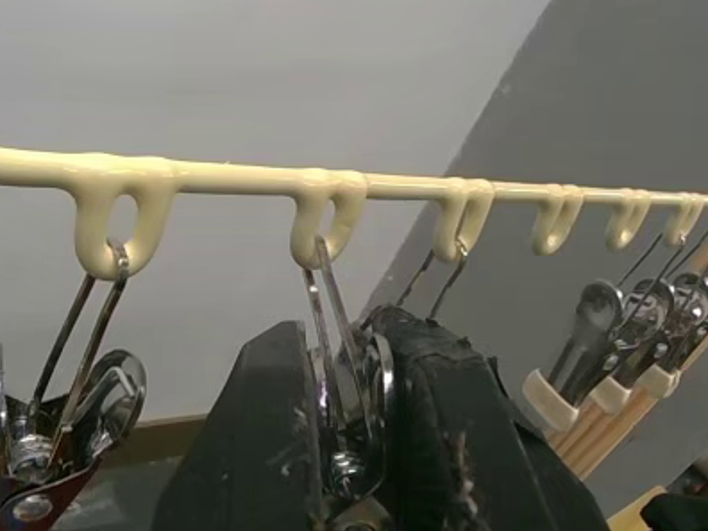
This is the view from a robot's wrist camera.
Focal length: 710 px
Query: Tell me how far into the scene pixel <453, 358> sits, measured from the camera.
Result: 0.085 m
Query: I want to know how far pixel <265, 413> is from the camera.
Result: 0.072 m
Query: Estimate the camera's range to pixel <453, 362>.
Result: 0.084 m
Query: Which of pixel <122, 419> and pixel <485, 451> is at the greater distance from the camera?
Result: Pixel <122, 419>
